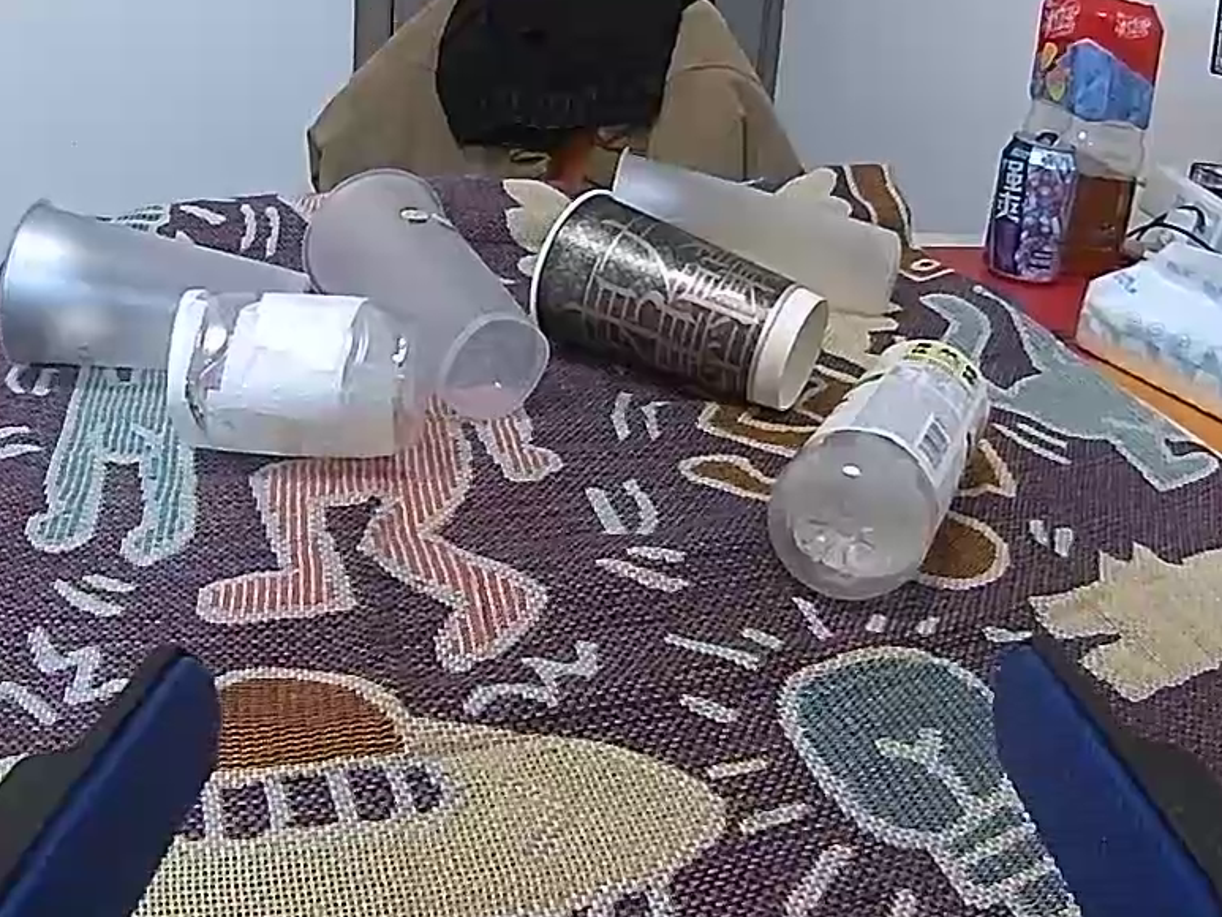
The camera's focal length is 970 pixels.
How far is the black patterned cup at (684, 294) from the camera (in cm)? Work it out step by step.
Real span: about 6.9 cm
Endpoints: (649, 367), (709, 244)
Span in pixels = sqrt((709 - 649)^2 + (367 - 244)^2) = 137 px
Depth = focal length * real span / span in pixels = 970 * 6.9 / 137 = 48.9 cm
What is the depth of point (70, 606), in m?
0.310
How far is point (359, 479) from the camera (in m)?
0.403
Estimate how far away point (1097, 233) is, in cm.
72.9
